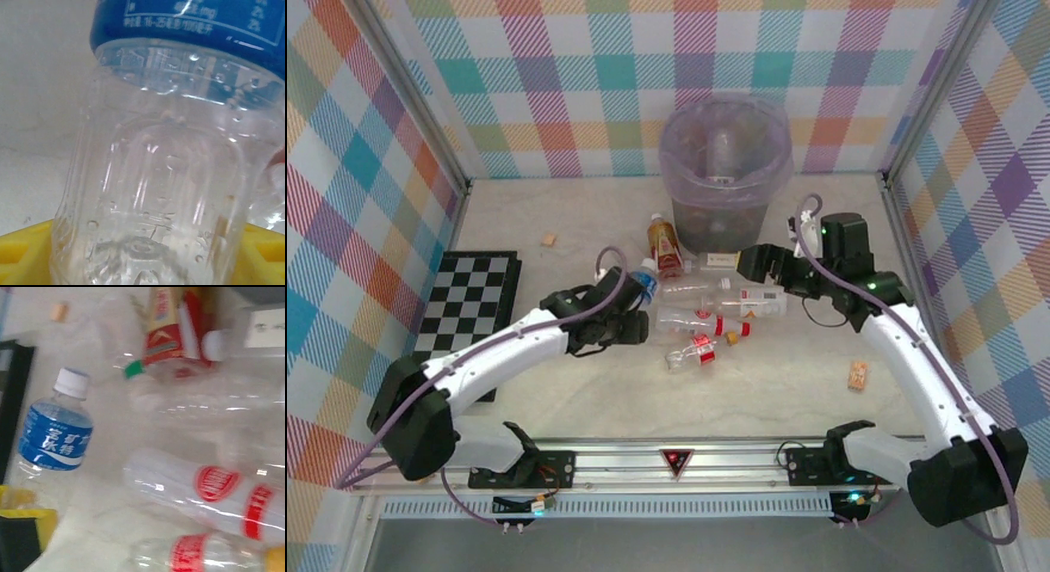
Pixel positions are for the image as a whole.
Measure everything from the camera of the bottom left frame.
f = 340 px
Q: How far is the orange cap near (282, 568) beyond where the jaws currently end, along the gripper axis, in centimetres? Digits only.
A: 10.3
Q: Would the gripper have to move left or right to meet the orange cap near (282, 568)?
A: right
